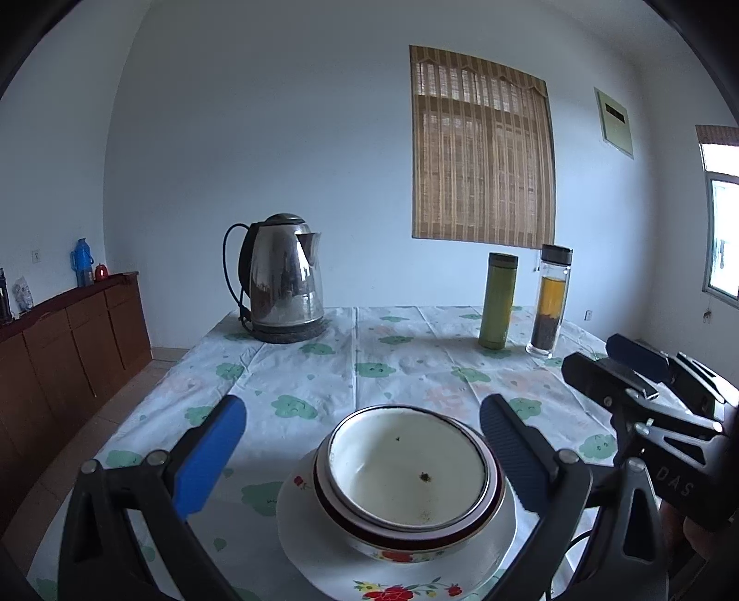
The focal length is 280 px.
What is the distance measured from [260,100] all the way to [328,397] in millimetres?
1976

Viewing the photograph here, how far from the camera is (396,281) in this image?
1.85 meters

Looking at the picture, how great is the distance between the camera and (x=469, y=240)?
5.926 feet

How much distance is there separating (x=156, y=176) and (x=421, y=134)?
1.95m

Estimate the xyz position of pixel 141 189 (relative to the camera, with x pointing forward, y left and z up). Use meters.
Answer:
(1.537, 1.711, 0.988)

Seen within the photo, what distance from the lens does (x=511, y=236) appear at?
1.79 metres

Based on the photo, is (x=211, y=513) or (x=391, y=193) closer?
(x=211, y=513)

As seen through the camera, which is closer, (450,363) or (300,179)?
(450,363)

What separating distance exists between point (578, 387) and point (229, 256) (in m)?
1.98

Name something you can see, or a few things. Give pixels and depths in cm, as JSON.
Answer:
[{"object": "flowered plate", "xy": [319, 546], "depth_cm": 13.9}, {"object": "tablecloth", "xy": [370, 361], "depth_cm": 47.2}, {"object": "kettle", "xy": [282, 278], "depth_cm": 52.9}]

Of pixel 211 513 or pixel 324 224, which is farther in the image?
pixel 324 224

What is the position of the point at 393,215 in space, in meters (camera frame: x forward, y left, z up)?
(1.710, -0.204, 0.638)

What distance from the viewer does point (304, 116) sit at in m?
1.46

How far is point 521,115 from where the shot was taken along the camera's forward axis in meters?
1.49

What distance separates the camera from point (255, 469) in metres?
0.24

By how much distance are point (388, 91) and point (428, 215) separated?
0.92 m

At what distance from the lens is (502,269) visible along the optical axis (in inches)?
18.70

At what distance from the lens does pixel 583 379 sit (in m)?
0.11
